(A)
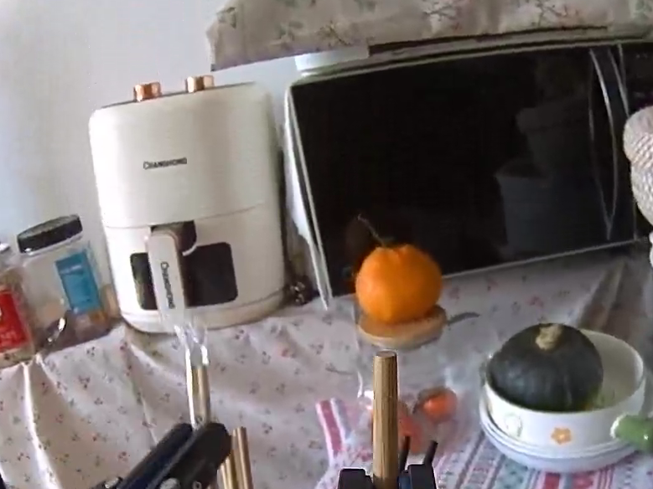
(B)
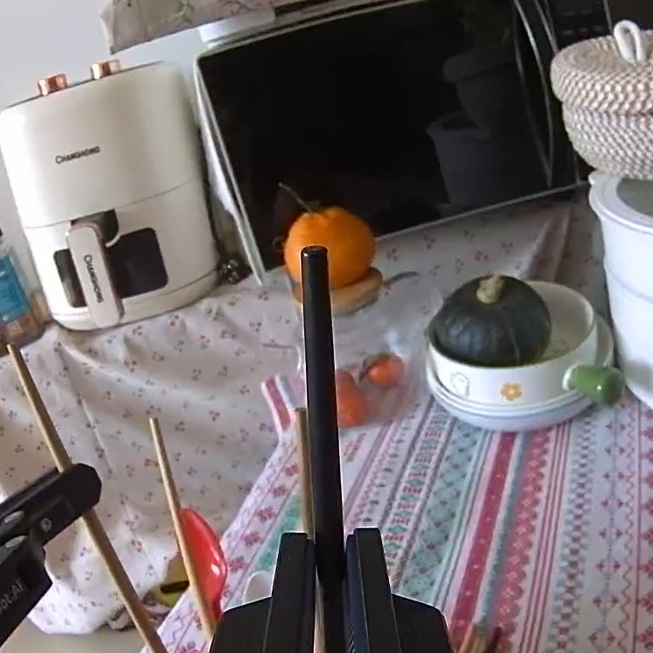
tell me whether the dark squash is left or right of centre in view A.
right
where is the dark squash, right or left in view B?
right
